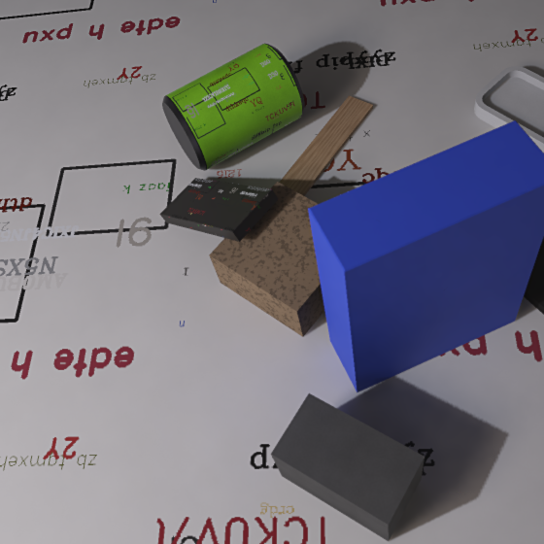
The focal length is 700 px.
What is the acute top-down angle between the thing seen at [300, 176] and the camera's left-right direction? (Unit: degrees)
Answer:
55
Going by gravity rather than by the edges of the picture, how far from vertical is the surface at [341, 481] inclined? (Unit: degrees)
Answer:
90
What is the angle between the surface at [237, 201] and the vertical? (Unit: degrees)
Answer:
62
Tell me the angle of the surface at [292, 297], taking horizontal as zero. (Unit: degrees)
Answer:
0
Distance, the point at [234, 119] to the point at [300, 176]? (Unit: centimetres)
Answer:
8
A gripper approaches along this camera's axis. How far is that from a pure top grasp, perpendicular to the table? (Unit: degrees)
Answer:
32
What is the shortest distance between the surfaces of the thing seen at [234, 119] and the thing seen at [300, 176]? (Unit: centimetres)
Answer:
2
